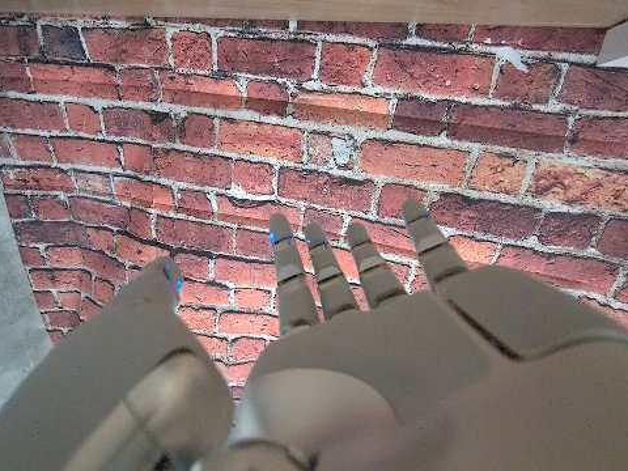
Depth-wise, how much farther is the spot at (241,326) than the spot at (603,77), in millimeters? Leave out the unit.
254
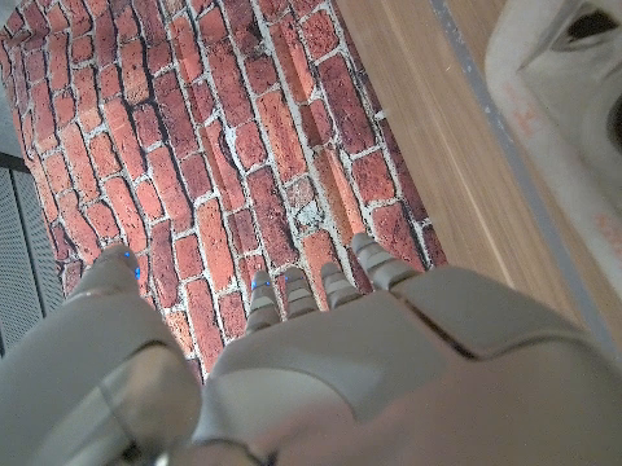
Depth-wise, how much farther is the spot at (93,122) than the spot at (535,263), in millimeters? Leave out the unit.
312
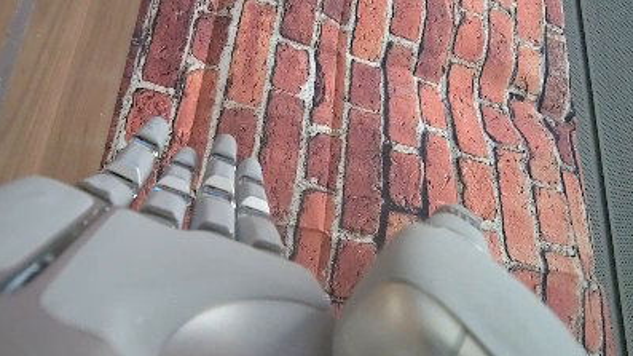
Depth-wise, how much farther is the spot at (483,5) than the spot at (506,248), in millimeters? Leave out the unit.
119
